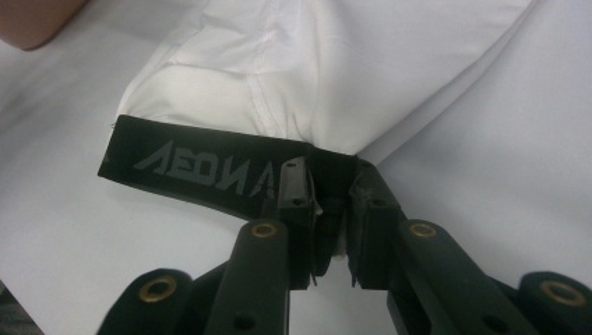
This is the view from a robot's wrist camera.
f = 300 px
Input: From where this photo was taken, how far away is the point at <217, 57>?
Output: 19.7 cm
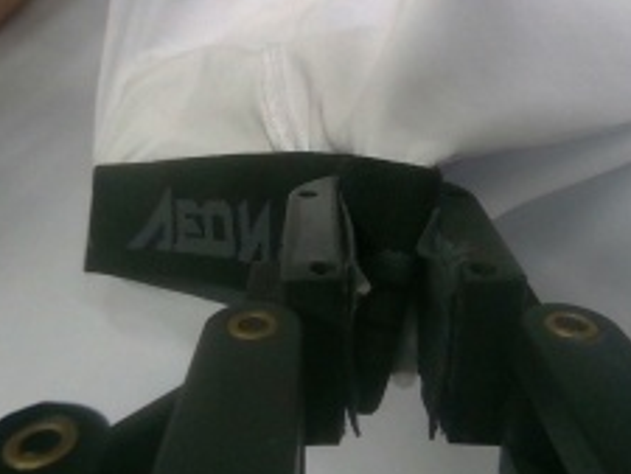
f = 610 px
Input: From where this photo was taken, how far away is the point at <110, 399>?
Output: 20.5 cm
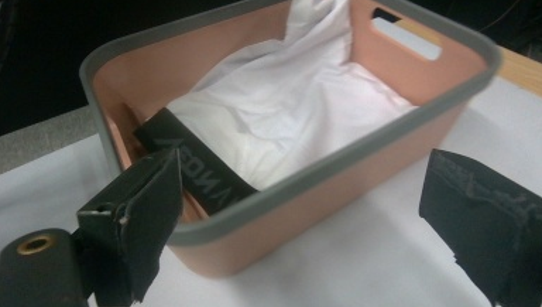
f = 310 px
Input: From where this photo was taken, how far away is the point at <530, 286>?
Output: 6.4 cm
